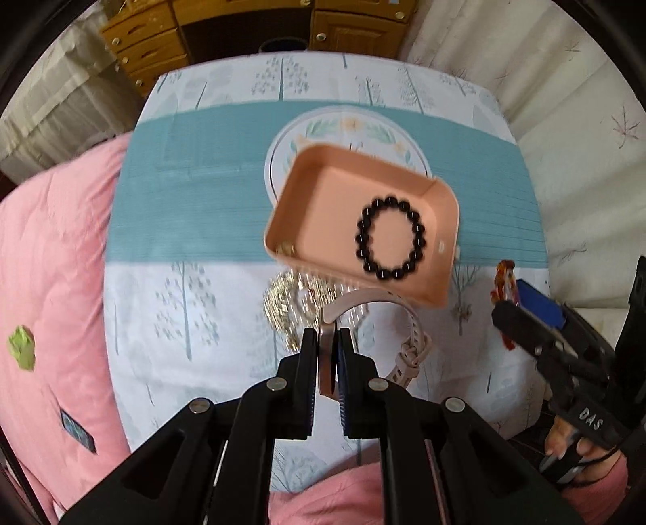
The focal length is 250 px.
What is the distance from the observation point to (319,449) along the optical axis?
0.234 m

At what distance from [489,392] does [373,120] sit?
40.2 cm

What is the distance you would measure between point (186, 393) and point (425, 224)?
340 mm

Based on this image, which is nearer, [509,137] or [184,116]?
[184,116]

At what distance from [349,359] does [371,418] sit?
0.029 metres

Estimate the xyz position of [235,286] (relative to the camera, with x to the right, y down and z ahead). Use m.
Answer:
(-0.089, 0.013, 0.249)

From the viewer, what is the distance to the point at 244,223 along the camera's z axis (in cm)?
25.7

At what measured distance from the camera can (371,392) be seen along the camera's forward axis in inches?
2.84

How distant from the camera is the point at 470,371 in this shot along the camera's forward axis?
0.255 metres

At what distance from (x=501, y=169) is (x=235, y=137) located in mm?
398

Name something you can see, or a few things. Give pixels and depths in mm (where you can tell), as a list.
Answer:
- black bead bracelet [391, 238]
- peach tray [319, 194]: 264 mm
- pink quilt [49, 283]
- beige watch [406, 319]

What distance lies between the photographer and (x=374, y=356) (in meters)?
0.250

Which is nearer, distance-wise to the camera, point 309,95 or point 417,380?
point 417,380

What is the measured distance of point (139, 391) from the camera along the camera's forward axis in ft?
0.738

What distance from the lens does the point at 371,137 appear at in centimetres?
28.0

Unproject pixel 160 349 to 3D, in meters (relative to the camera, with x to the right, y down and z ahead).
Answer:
(-0.186, 0.088, 0.234)

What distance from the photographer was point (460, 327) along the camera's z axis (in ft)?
0.852

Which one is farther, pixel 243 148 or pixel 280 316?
pixel 243 148
